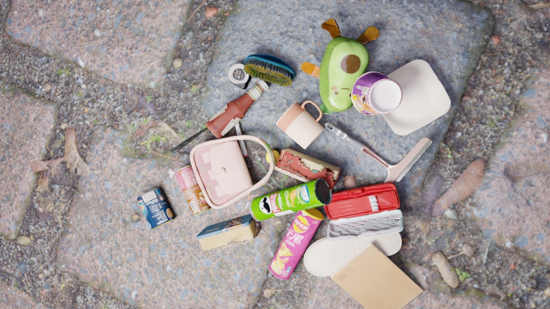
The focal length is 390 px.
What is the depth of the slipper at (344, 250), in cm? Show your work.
Edge pixels: (303, 257), (399, 249)
Actual size parallel to the image plane ≈ 26.5 cm
Size in the image = √((399 − 303)² + (257 − 249)²) = 96 px
Distance from the camera = focal length × actual size ÷ size in the image = 390 × 26.5 ÷ 96 = 107.7 cm
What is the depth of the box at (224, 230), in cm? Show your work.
Edge pixels: (199, 242), (259, 225)
Actual size parallel to the image plane ≈ 18.1 cm
Size in the image = √((259 − 199)² + (242 − 225)²) = 62 px
Distance from the camera = focal length × actual size ÷ size in the image = 390 × 18.1 ÷ 62 = 113.9 cm
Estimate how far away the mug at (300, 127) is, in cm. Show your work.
Edge pixels: (317, 105), (289, 136)
Actual size parallel to the image plane ≈ 11.5 cm
Size in the image = √((317 − 289)² + (136 − 105)²) = 42 px
Distance from the camera = focal length × actual size ÷ size in the image = 390 × 11.5 ÷ 42 = 106.8 cm
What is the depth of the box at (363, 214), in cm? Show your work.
Edge pixels: (326, 214), (400, 205)
Actual size parallel to the image plane ≈ 19.5 cm
Size in the image = √((400 − 326)² + (214 − 205)²) = 75 px
Distance from the camera = focal length × actual size ÷ size in the image = 390 × 19.5 ÷ 75 = 101.4 cm
